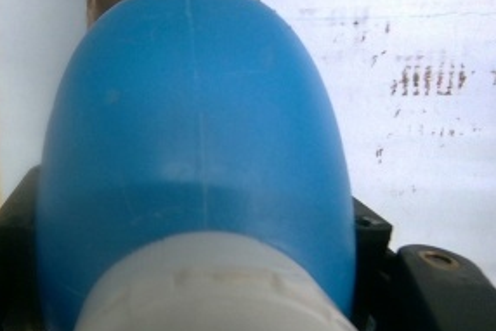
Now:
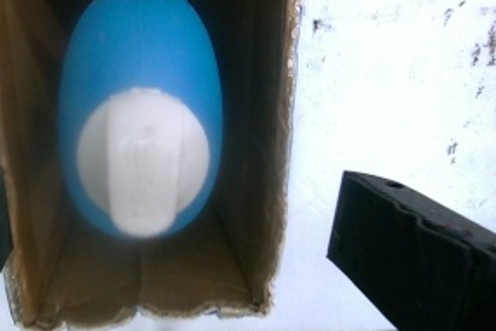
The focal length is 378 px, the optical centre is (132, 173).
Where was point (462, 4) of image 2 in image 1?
[383, 53]
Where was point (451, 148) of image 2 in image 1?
[378, 152]
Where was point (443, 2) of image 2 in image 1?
[371, 51]
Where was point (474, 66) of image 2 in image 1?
[393, 96]
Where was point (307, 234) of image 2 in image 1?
hidden
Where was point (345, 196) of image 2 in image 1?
on the gripper
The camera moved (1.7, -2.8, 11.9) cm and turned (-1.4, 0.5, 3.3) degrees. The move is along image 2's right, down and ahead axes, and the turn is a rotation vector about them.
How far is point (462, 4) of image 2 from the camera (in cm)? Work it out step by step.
Same point in image 1: (383, 53)
Lens distortion: small
With the camera's turn undone = (383, 53) rotated by (1.4, -0.5, -3.3) degrees = (373, 29)
Disparity in x = 373 − 462 = -89 px
Pixels from centre = 373 − 132 = 241 px
Depth = (focal length × move right − pixels from centre × move ahead) ÷ disparity = (378 × 1.7 − 241 × 11.9) ÷ (-89) = (642.6 − 2867.9) ÷ (-89) = -2225.3 ÷ (-89) = 25.0 cm
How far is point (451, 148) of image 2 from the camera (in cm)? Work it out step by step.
Same point in image 1: (378, 152)
Lens distortion: small
With the camera's turn undone = (378, 152) rotated by (1.4, -0.5, -3.3) degrees = (372, 129)
Disparity in x = 372 − 451 = -79 px
Pixels from centre = 372 − 132 = 240 px
Depth = (focal length × move right − pixels from centre × move ahead) ÷ disparity = (378 × 1.7 − 240 × 11.9) ÷ (-79) = (642.6 − 2856) ÷ (-79) = -2213.4 ÷ (-79) = 28.0 cm
